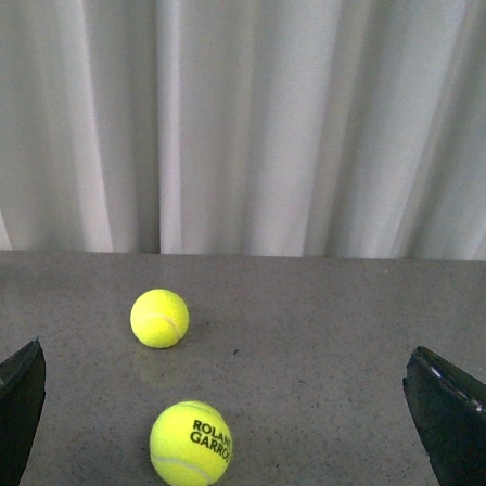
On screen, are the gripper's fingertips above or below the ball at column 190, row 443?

above

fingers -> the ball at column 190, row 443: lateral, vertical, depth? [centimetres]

left 0.3, down 21.9, forward 14.0

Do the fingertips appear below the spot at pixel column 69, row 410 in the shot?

no

